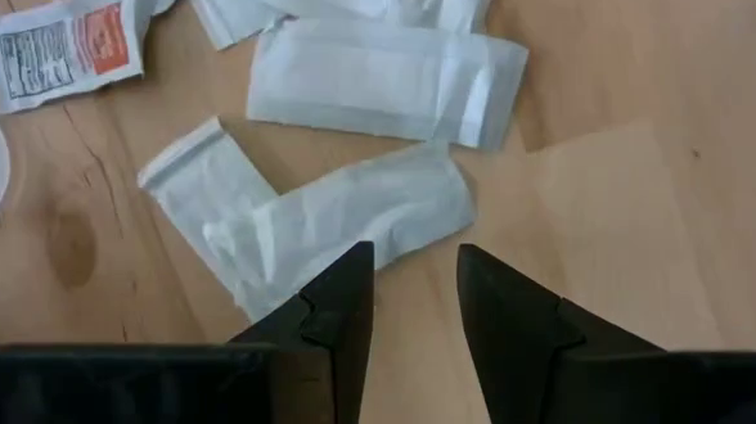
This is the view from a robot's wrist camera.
Going from the top of the image toward the bottom, which do you get to later: the crumpled long white packet near (358, 212) or the flat white packet near (382, 70)?
(1) the crumpled long white packet
(2) the flat white packet
=> (1) the crumpled long white packet
If the image were displayed upside down on a monitor, which of the flat white packet near (382, 70) or the crumpled long white packet near (358, 212) would a viewer see further down the screen?
(1) the flat white packet
(2) the crumpled long white packet
=> (1) the flat white packet
